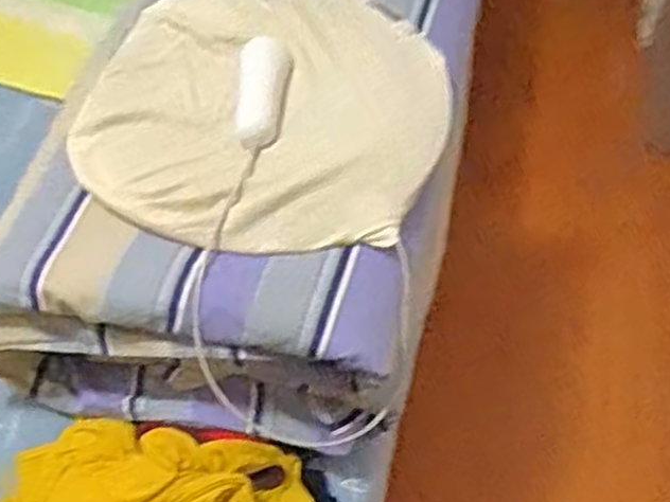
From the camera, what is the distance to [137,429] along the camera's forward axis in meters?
0.82

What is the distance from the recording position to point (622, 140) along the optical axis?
5.996 feet

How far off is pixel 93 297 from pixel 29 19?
0.71 metres

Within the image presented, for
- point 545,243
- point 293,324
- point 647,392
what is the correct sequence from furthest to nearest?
point 545,243
point 647,392
point 293,324

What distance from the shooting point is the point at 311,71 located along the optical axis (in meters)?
0.91

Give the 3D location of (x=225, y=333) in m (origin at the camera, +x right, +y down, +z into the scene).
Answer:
(-0.106, 0.081, 0.740)

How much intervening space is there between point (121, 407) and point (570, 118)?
137.3 cm

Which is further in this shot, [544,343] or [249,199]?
[544,343]

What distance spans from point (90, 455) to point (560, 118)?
1.43 metres

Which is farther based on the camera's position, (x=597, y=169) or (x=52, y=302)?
(x=597, y=169)

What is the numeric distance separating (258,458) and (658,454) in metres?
1.00

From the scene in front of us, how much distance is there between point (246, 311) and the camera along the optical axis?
2.441 ft

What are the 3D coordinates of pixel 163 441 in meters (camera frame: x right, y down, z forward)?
(-0.180, 0.200, 0.786)

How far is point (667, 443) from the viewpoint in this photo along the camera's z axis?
57.95 inches

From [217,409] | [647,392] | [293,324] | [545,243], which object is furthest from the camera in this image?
[545,243]

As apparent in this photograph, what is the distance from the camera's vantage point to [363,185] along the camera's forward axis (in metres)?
0.81

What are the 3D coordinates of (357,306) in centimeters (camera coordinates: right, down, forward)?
(2.2, 5.5, 74.0)

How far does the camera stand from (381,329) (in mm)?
733

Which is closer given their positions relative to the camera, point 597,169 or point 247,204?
point 247,204

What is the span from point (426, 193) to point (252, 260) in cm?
19.9

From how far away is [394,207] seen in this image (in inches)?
31.19

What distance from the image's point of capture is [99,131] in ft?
2.84

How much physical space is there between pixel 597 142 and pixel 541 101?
165mm
